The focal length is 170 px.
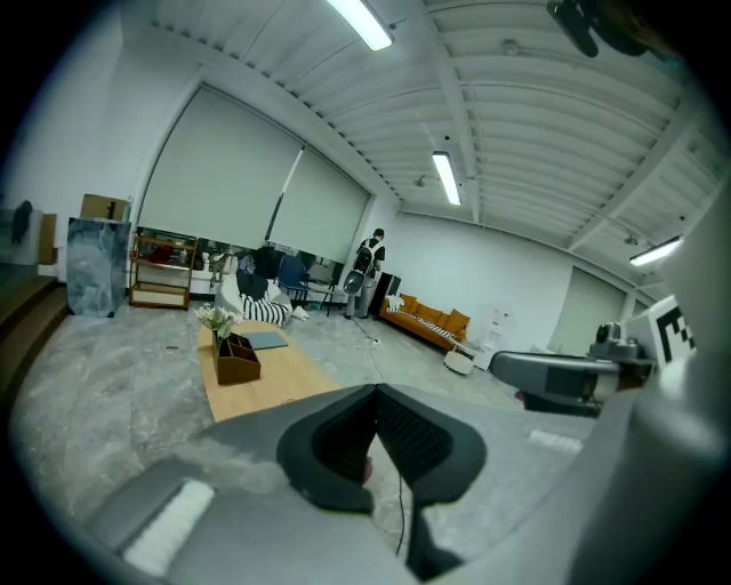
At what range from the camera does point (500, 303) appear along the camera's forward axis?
268.4 cm

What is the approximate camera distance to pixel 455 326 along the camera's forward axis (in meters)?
2.96

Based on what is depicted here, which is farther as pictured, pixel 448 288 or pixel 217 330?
pixel 448 288

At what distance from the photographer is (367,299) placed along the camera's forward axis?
10.466 feet

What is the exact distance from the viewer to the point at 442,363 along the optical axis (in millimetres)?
2351

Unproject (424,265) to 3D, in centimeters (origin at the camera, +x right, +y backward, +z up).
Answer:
(113.6, -348.7, 67.9)

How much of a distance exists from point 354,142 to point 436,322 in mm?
3401

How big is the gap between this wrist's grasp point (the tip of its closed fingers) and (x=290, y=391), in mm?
618

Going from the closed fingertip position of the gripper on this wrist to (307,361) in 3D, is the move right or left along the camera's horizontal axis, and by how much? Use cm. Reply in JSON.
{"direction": "left", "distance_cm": 31.4}

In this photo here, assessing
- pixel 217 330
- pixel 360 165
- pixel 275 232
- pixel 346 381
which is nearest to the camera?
pixel 217 330

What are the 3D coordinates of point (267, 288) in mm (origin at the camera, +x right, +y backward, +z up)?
(-1364, -2103, 127)

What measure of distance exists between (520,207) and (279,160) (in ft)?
11.95

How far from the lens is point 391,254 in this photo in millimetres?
3897

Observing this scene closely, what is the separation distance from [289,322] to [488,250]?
11.700 feet

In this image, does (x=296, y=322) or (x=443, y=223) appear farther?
(x=443, y=223)

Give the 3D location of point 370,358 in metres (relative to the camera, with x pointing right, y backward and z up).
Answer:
(0.006, -1.922, -0.694)

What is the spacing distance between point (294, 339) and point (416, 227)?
10.926 feet

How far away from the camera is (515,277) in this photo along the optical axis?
256.0 cm

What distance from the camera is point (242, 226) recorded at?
1.87 metres

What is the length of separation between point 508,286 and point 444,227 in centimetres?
170.9

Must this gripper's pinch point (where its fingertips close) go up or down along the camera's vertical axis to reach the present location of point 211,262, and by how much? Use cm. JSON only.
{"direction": "up", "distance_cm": 47.6}

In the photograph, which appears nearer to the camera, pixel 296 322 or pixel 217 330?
pixel 217 330

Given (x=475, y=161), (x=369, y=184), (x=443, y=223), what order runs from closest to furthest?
(x=475, y=161), (x=369, y=184), (x=443, y=223)

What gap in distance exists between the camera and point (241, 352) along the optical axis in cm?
54.8

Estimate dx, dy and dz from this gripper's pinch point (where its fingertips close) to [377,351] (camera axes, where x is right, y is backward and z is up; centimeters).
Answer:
(8.7, -203.8, -63.0)

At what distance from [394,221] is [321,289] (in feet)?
8.00

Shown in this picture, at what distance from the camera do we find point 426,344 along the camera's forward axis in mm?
2989
